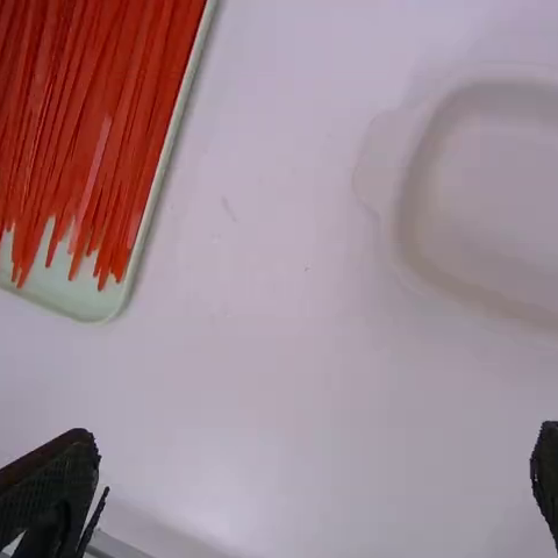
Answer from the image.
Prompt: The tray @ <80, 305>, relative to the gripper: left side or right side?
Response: left

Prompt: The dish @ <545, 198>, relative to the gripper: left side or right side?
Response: right

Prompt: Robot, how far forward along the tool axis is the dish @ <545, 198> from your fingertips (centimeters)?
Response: 21.2

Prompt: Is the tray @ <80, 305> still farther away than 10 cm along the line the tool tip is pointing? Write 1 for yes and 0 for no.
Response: 1

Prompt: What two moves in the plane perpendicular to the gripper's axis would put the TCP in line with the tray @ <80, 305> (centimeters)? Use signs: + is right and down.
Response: (-18.4, 9.6)

